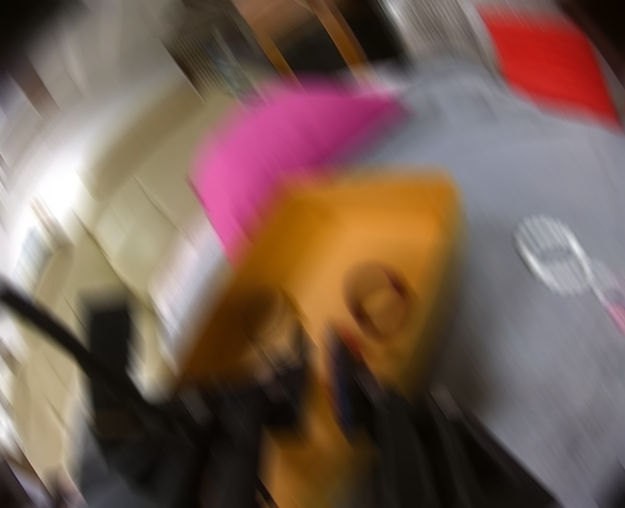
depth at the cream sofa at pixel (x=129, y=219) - 508mm.
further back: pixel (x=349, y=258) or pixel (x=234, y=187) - Pixel (x=234, y=187).
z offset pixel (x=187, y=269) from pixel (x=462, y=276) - 313mm.
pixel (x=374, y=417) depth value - 68mm.
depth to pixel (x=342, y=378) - 84mm.
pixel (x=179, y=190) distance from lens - 532mm.
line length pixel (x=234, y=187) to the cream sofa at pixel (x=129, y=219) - 443mm.
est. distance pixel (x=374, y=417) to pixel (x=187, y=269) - 526mm.
